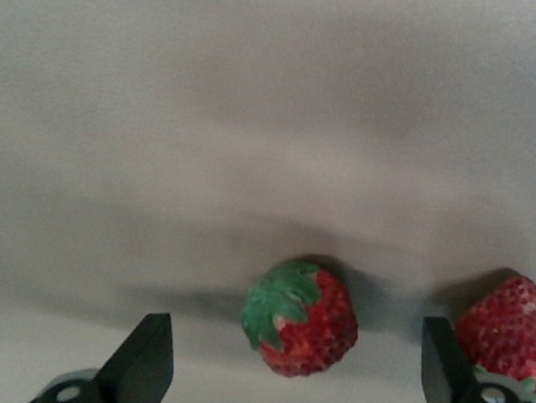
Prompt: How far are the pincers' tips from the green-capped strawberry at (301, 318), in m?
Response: That's about 0.029 meters.

